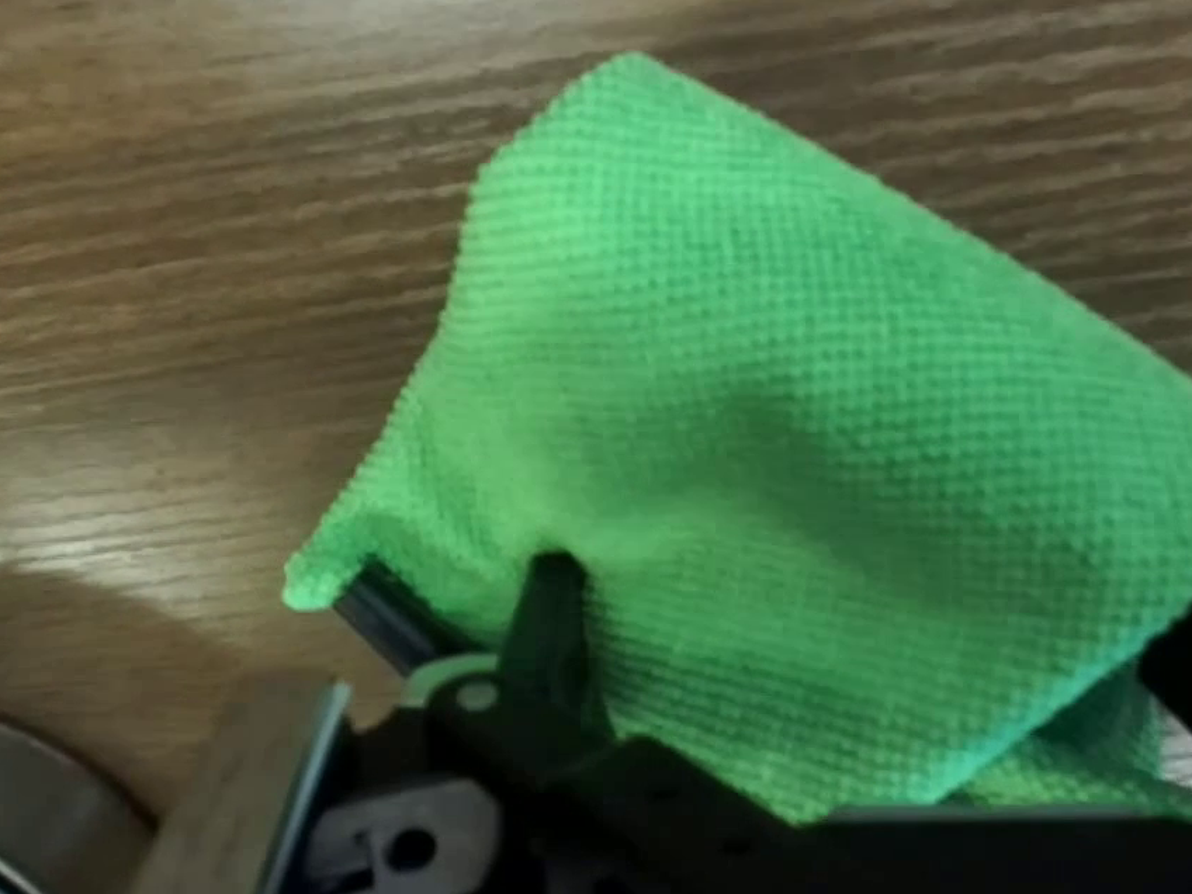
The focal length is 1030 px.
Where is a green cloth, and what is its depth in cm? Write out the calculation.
Pixel: (890, 489)
Opposite edges: (443, 319), (1134, 658)
Apparent size = sqrt((1134 - 443)**2 + (658 - 319)**2) = 770 px
Actual size ~ 9.7 cm
Distance = focal length * actual size / apparent size = 1030 * 9.7 / 770 = 13.0 cm
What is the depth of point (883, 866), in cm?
8.7
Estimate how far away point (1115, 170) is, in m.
0.144
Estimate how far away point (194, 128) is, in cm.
14.8
